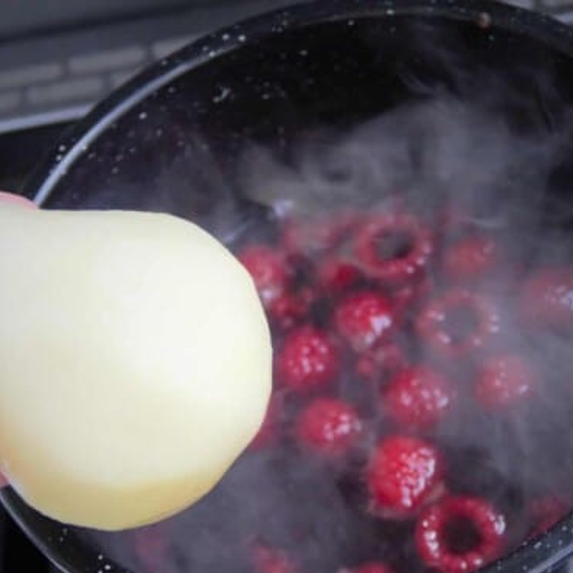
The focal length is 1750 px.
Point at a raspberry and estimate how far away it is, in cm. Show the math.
Pixel: (458, 534)
Opposite edges: (416, 548), (503, 520)
Apparent span = sqrt((503 - 416)**2 + (548 - 520)**2) = 91 px
True span ~ 2.0 cm
Distance = focal length * true span / apparent span = 1750 * 2.0 / 91 = 38.5 cm
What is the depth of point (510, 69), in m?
0.393
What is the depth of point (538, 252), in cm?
42.2
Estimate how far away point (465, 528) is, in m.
0.384
